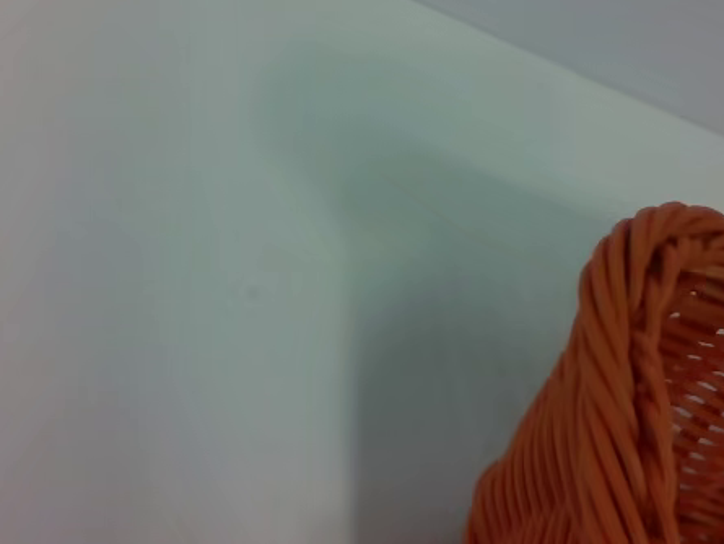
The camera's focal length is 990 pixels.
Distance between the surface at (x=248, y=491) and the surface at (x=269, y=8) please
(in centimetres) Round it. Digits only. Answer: 17
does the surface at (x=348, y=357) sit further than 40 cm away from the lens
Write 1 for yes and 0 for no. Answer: 0
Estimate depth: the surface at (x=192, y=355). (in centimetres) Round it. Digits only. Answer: 25
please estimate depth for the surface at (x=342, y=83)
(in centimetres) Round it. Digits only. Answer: 34
